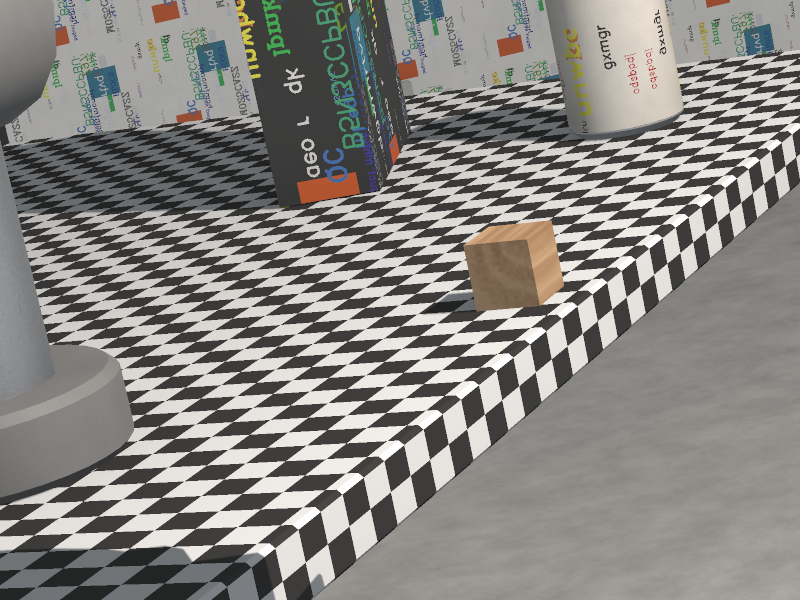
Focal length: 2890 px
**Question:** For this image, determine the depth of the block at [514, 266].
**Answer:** 1.28 m

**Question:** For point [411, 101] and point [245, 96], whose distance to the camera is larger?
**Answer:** Point [245, 96]

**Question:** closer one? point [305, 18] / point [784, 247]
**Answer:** Point [305, 18]

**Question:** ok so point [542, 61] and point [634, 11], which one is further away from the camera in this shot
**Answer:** Point [542, 61]

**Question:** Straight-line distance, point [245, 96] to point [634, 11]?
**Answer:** 3.04 m

